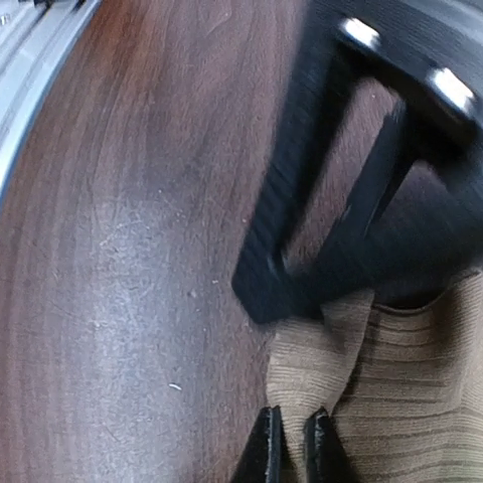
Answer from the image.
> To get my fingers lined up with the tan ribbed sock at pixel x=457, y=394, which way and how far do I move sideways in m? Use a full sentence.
Centering the tool tip on the tan ribbed sock at pixel x=457, y=394 calls for a sideways translation of 0.061 m to the right.
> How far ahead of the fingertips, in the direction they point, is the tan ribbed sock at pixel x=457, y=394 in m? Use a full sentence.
Along where the gripper points, the separation between its tips and the tan ribbed sock at pixel x=457, y=394 is 0.013 m.
